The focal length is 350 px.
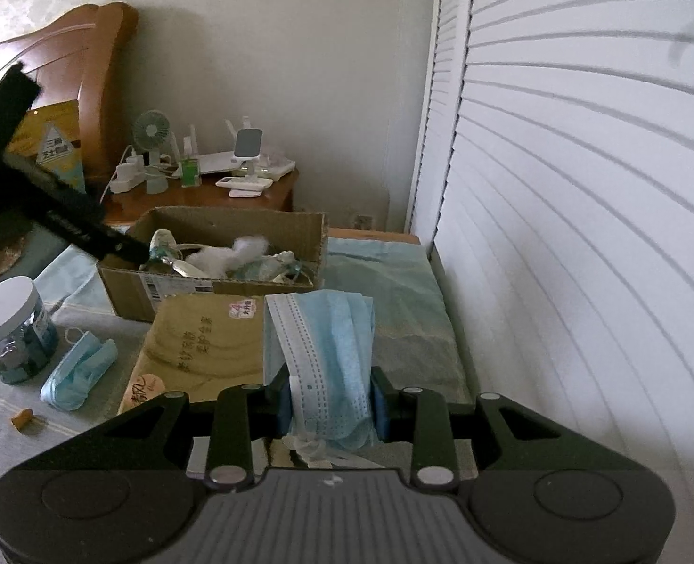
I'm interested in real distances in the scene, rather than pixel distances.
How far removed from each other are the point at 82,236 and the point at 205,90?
892 mm

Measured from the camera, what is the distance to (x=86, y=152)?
728mm

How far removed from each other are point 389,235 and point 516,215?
0.861ft

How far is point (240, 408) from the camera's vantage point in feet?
0.269

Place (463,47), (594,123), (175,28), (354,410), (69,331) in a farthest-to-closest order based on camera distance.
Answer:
(175,28), (463,47), (69,331), (594,123), (354,410)

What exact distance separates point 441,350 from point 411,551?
0.291m

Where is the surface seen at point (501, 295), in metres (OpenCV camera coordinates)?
(0.133, 0.011, 0.283)

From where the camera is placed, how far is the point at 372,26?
75.8cm

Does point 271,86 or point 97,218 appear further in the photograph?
point 271,86

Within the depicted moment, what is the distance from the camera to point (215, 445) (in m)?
0.063

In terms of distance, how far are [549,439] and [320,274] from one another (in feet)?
0.846

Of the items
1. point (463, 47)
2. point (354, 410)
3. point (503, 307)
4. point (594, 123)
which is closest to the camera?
point (354, 410)

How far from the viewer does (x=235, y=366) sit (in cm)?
21.5

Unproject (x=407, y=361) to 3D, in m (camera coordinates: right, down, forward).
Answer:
(0.054, 0.070, 0.302)

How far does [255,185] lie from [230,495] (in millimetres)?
779

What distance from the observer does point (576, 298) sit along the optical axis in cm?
17.5

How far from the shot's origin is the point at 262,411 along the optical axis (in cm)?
9.1

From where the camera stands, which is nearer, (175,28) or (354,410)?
(354,410)

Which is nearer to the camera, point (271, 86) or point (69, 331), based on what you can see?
point (69, 331)

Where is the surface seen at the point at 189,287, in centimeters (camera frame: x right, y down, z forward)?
(-14.0, 0.4, 29.1)

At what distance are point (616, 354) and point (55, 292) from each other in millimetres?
563

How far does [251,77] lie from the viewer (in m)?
0.843

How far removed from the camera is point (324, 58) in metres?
0.815
